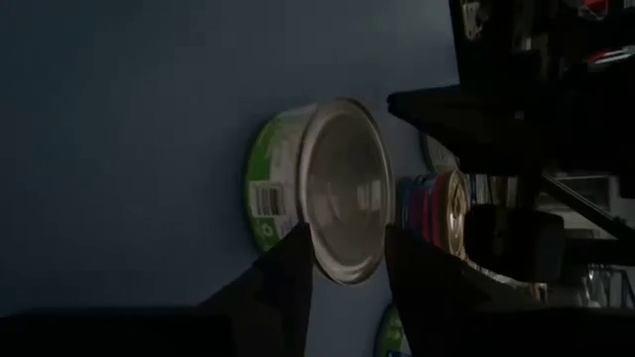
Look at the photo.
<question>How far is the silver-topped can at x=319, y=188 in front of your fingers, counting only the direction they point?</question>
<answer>~3.4 cm</answer>
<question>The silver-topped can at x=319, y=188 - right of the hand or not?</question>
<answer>no</answer>
